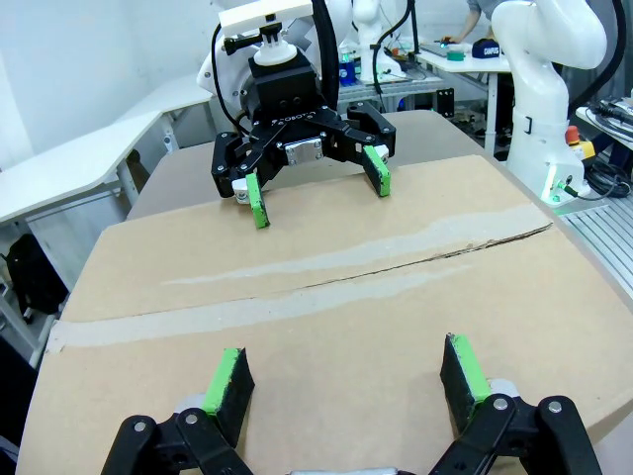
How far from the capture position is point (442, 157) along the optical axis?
52.8 cm

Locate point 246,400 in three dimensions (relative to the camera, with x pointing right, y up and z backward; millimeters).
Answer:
(-28, -64, -136)

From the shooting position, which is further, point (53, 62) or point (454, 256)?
point (53, 62)

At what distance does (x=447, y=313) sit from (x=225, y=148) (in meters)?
0.216

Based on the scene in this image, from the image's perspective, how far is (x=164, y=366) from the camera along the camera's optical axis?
16.3 cm

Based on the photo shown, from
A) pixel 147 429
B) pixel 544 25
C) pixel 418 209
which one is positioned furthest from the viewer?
pixel 544 25

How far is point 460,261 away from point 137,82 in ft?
9.537

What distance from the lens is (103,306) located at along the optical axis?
20.4cm

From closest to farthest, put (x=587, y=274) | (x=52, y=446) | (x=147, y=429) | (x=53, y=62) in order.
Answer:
(x=147, y=429)
(x=52, y=446)
(x=587, y=274)
(x=53, y=62)

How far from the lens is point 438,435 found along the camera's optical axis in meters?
0.119

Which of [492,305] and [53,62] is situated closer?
[492,305]

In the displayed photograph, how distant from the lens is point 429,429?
122mm

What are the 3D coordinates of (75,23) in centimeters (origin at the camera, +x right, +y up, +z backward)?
(-149.0, 136.0, -155.2)

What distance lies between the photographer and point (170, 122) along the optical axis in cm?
153.2

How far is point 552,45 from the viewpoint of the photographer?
17.12 inches

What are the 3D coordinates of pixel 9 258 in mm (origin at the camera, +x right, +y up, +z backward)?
(-1633, -84, -1404)

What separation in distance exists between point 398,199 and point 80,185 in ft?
2.531

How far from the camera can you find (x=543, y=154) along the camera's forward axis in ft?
1.841

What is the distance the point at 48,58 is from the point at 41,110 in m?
0.323

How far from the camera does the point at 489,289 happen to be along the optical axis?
17.3 centimetres

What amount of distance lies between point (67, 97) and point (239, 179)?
202.5cm

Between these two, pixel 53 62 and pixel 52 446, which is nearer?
pixel 52 446

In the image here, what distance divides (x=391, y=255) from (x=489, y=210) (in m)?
0.082
